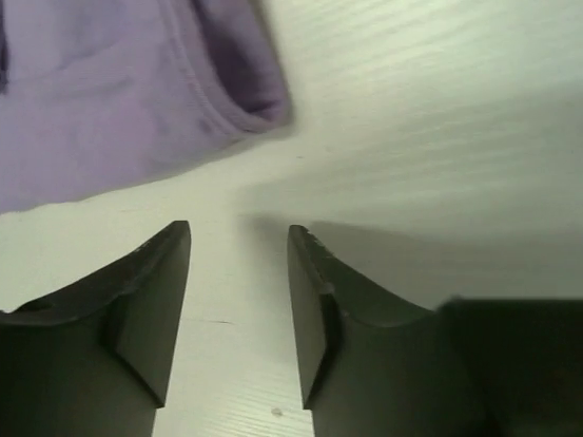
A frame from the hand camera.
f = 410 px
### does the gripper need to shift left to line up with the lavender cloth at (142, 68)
Yes

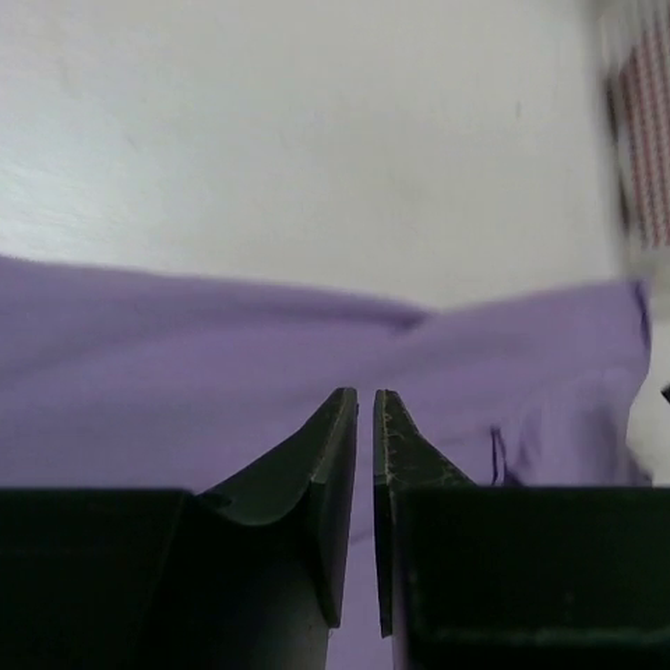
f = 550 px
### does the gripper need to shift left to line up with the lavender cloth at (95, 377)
Yes

